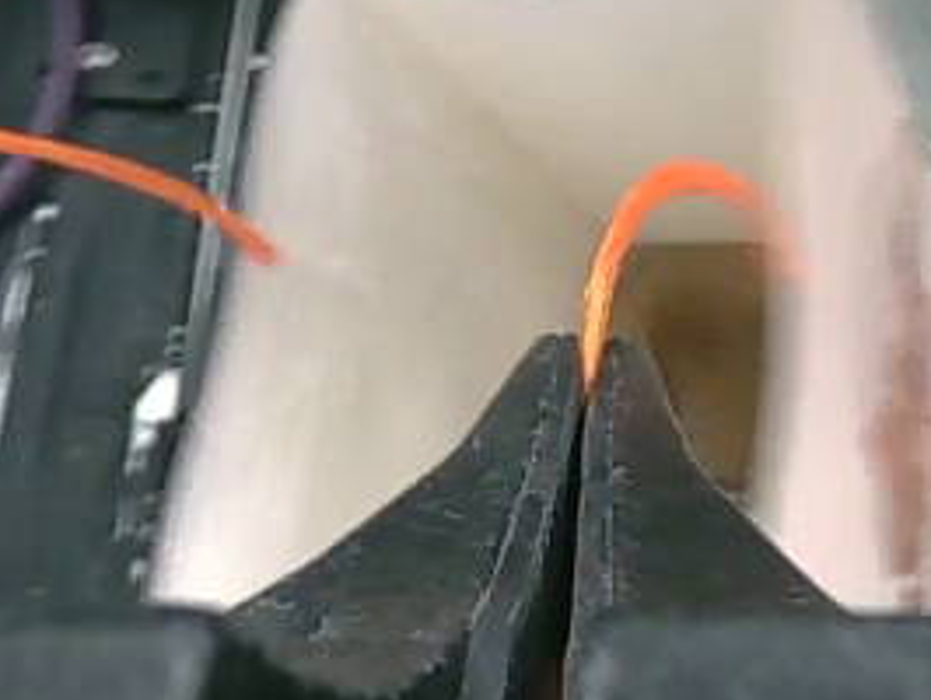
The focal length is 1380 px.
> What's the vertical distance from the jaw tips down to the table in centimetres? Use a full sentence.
The tool tip's height over the table is 36.0 centimeters.
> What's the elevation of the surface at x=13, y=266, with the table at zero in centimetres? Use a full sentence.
Measured up from the table, the surface at x=13, y=266 is at 0.0 centimeters.
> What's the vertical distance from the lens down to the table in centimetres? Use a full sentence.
The camera is 50.7 centimeters above the table.
